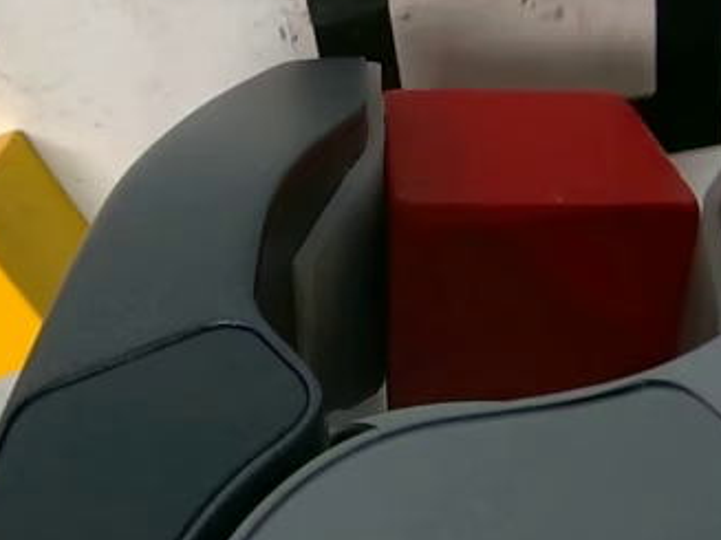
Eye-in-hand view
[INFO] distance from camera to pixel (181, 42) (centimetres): 19.6
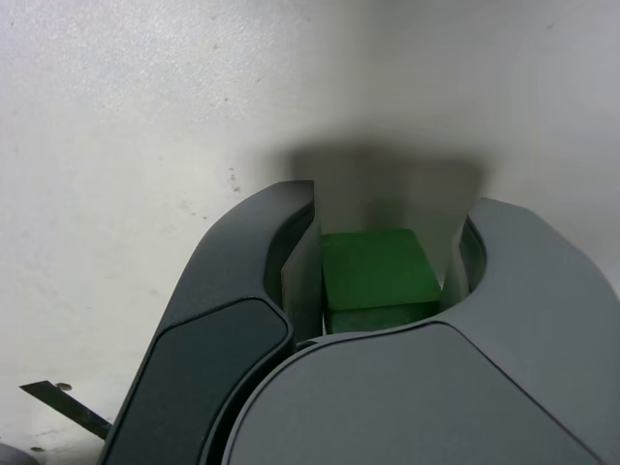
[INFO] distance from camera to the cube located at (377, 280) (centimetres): 12.2
